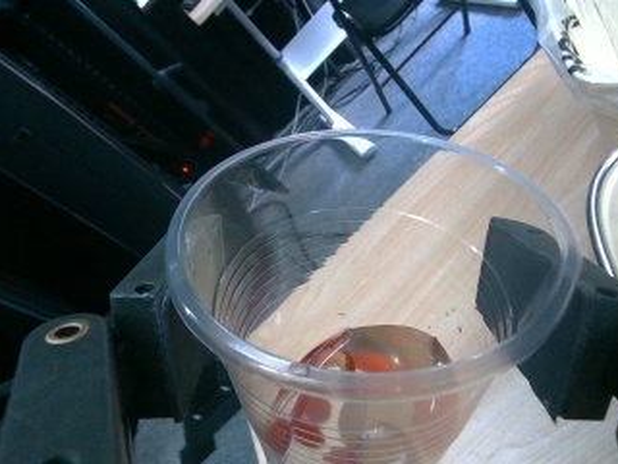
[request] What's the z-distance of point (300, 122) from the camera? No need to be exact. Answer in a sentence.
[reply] It's about 200 cm away.
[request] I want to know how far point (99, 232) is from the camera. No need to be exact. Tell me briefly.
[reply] Maybe 113 cm.
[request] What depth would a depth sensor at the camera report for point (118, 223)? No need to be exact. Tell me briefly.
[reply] Roughly 126 cm.
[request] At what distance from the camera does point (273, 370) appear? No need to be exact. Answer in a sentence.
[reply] I'd say 6 cm.
